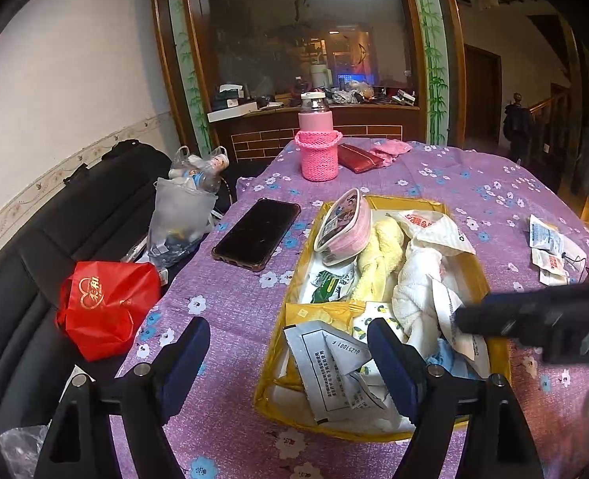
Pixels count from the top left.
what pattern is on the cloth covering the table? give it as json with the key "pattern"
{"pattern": "flowers"}
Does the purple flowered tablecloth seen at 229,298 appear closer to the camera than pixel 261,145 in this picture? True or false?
True
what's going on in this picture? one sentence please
a robot's black grippers are over a table with a flowery cloth, where a tray is filled with packets, cloth-like items and a pink pouch, with a black sofa off to the left.
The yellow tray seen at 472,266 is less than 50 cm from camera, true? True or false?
True
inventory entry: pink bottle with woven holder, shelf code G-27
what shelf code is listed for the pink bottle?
the shelf code listed is G-27.
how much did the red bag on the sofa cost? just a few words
can't tell from the photo
